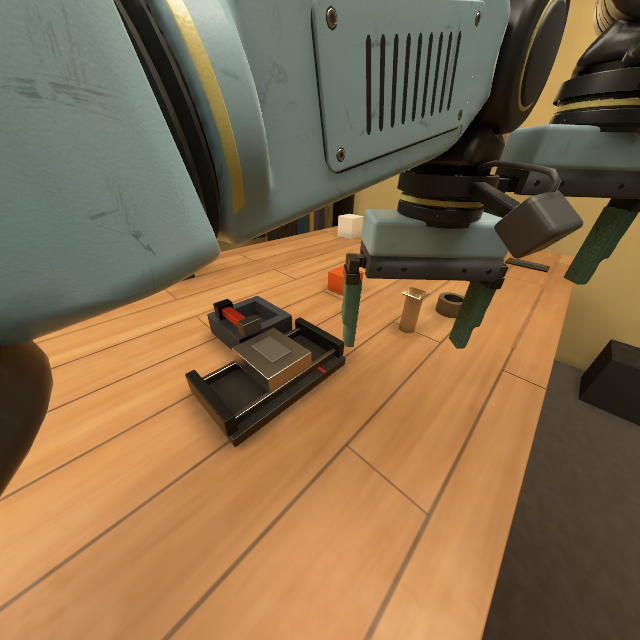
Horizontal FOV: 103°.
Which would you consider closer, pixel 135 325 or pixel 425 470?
pixel 425 470

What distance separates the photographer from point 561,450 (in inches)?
46.67

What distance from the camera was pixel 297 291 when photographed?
2.501 feet

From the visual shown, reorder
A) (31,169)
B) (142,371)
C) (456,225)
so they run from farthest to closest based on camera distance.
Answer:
(142,371)
(456,225)
(31,169)

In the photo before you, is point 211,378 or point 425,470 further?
point 211,378

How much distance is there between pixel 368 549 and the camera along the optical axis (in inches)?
10.26

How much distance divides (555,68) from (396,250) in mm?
1980

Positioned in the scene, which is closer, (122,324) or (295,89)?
(295,89)

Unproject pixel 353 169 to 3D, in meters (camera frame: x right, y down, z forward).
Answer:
(0.013, -0.057, 0.096)

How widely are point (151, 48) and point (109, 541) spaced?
0.397m

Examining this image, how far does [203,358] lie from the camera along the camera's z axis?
50.0 centimetres

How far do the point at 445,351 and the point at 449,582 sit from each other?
1.232 ft

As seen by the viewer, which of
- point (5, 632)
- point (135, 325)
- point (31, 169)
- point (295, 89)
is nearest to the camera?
point (31, 169)

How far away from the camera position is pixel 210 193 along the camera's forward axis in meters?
0.064

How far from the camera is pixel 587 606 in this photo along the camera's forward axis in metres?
0.767

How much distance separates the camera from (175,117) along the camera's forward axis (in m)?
0.052

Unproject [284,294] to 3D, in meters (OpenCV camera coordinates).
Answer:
(-0.104, -0.075, 0.743)

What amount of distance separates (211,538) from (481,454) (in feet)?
1.142

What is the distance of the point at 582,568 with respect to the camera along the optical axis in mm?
839

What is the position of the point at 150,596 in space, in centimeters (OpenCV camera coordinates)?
(-15.3, 25.0, 22.9)

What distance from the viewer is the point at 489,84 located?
133 mm

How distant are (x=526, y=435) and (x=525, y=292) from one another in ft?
1.958

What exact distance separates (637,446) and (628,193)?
5.759 feet
